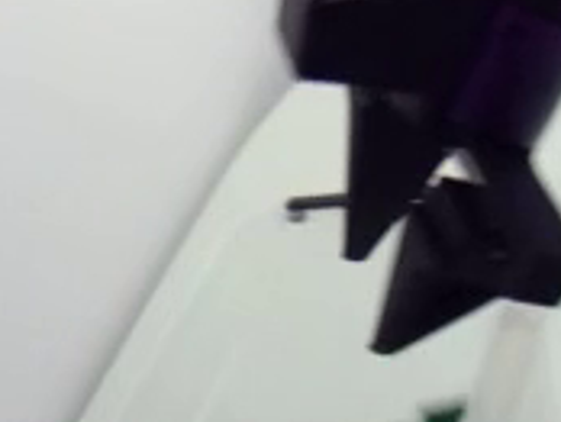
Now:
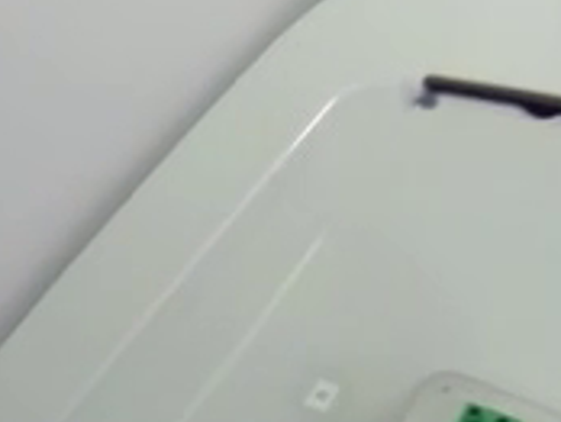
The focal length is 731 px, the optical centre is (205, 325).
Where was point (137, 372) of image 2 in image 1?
out of view
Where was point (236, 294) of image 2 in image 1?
[177, 401]
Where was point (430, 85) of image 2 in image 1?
[293, 206]
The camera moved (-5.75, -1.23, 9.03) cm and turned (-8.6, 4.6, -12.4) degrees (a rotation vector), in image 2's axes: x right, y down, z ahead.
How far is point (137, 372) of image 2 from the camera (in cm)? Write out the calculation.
Match in image 1: out of view, so can't triangulate
Depth by eye: about 25.7 cm
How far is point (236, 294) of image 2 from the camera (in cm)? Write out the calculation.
Match in image 1: (177, 401)
Lens distortion: small
With the camera's turn undone = (177, 401) rotated by (8.6, -4.6, 12.4) degrees = (115, 278)
Shift in x = 115 - 236 = -121 px
Pixels from centre = 115 - 205 = -90 px
Depth = (focal length * move right - pixels from centre * move ahead) / shift = (731 * (-5.75) - (-90) * 9.03) / (-121) = (-4203.25 - (-812.7)) / (-121) = -3390.55 / (-121) = 28.0 cm
